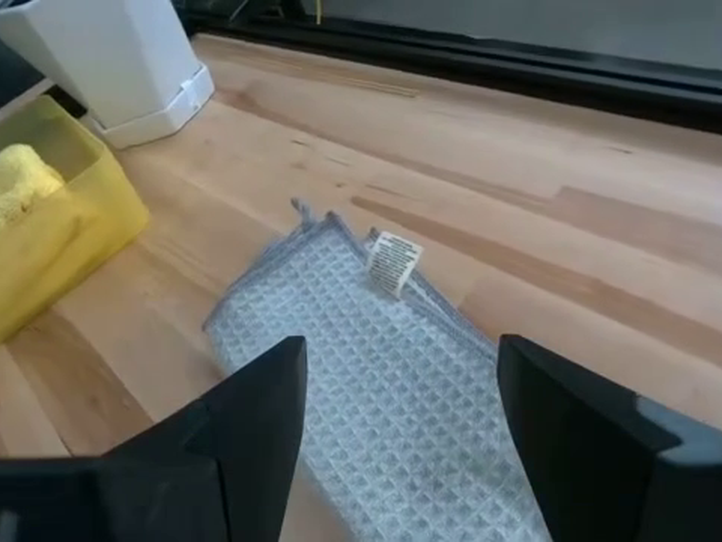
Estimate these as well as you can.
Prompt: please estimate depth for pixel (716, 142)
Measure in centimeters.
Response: Maybe 28.0 cm.

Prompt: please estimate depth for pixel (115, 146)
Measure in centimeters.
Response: Maybe 47.2 cm.

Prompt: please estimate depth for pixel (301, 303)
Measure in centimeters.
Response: Maybe 29.3 cm.

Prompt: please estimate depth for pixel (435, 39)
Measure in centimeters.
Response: Maybe 41.3 cm.

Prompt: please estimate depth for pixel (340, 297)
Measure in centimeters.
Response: Maybe 28.7 cm.

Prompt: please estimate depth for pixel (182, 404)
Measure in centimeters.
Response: Maybe 27.2 cm.

